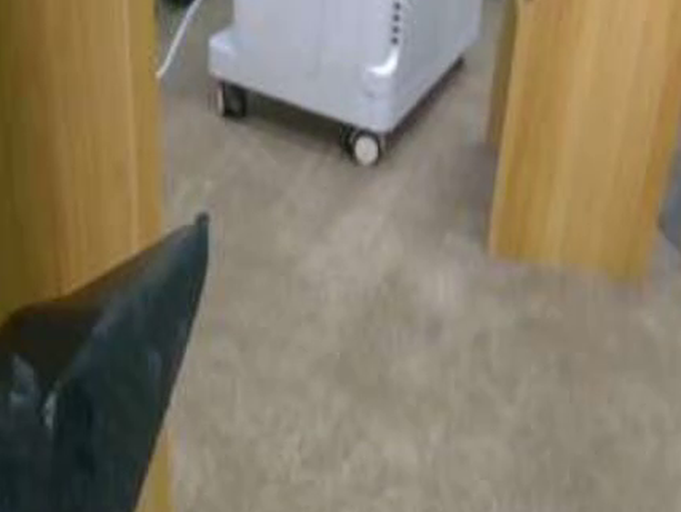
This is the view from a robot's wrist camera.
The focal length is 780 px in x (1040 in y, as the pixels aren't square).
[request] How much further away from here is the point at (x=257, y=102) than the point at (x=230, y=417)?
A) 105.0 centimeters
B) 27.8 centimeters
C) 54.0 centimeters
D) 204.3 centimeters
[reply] C)
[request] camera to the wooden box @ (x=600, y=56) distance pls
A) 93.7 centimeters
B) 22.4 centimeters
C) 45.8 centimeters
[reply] A)
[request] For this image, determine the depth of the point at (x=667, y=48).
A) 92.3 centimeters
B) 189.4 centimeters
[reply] A)
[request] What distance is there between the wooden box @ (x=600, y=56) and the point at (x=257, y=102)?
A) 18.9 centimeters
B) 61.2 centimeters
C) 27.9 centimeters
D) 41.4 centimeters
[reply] B)
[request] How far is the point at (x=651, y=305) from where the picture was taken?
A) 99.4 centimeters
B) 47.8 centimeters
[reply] A)
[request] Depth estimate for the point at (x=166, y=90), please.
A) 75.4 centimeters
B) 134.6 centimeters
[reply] B)
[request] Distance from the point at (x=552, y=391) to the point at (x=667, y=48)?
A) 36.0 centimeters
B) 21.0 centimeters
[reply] A)
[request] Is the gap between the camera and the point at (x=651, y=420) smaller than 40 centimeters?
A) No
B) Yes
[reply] A)
